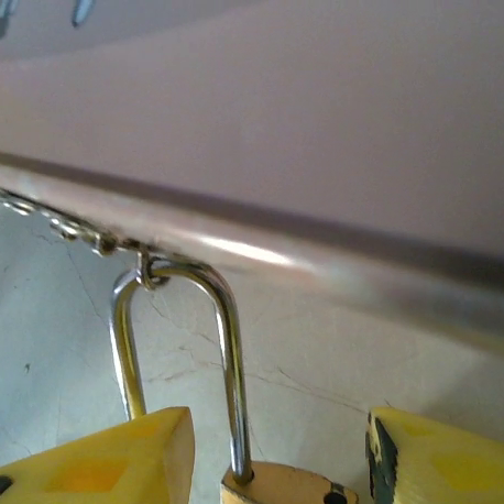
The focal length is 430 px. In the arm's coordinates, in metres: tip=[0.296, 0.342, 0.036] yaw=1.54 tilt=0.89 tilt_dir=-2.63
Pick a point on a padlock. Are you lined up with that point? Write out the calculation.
Padlock: at (288, 499)
Spot straight below the gripper: (328, 420)
Gap right in the picture ≈ -0.004 m
Gap up in the picture ≈ -0.016 m
Picture right, in the arm's axes = (cos(yaw), sin(yaw)) = (cos(1.54), sin(1.54)) = (0.031, 1.000)
Picture up, in the arm's axes = (-sin(yaw), cos(yaw)) = (-1.000, 0.031)
Move = gap right × picture right + gap up × picture up = -0.004 × (0.031, 1.000) + (-0.016) × (-1.000, 0.031) = (0.016, -0.004) m
Goal = tip + move = (0.296, 0.342) + (0.016, -0.004) = (0.312, 0.338) m
Distance to move = √(0.016² + (-0.004)²) = 0.016 m
Lined up (within 0.02 m)? 0.016 < 0.02, so yes
